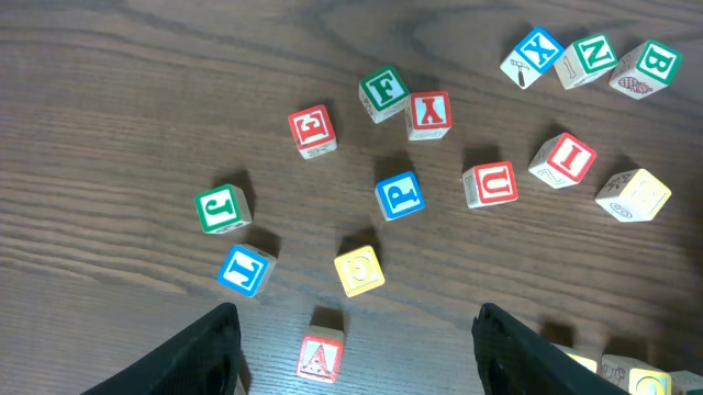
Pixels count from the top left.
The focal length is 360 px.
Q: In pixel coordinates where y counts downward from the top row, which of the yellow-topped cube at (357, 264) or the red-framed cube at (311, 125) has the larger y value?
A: The yellow-topped cube
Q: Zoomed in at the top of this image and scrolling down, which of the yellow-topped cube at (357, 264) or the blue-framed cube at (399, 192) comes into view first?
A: The blue-framed cube
